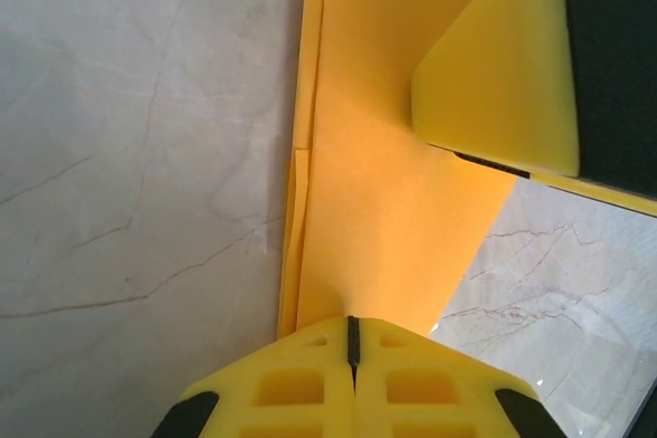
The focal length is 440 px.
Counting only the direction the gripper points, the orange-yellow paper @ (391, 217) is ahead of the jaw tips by 0.02 m.
